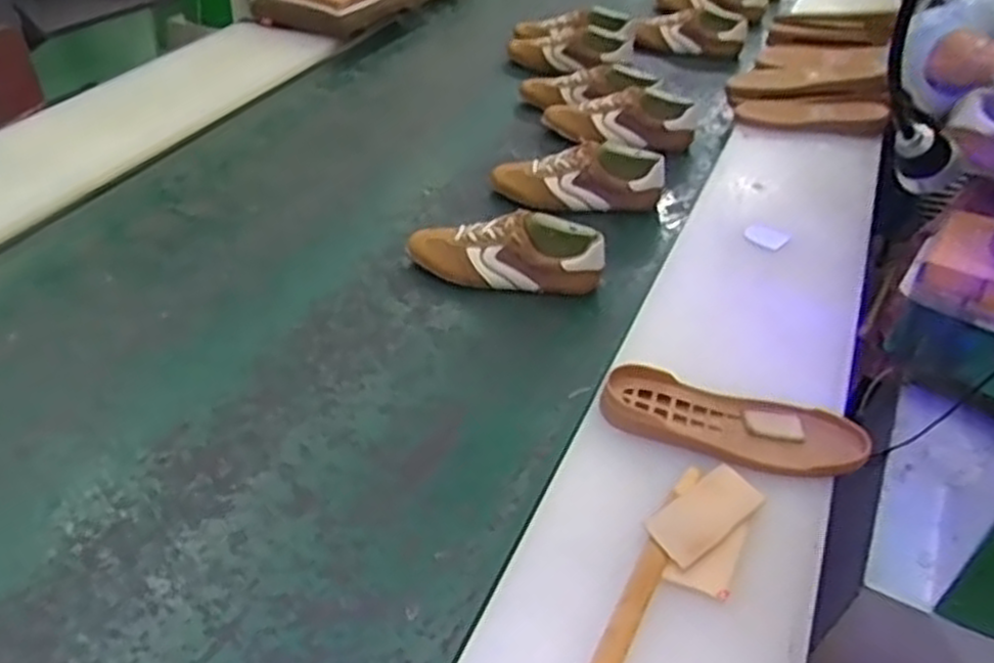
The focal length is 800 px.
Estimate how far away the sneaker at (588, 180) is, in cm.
128.4
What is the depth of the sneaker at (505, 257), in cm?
112.2
